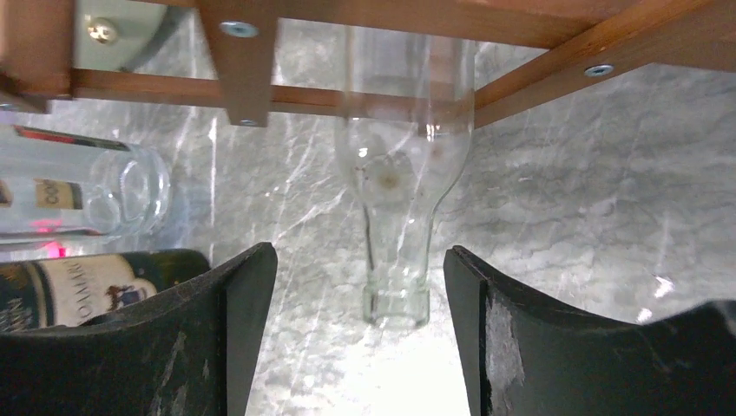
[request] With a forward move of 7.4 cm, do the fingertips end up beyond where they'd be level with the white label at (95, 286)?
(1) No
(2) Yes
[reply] 2
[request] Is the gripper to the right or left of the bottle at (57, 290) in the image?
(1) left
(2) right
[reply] 2
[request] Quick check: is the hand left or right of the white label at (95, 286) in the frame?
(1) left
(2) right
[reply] 2
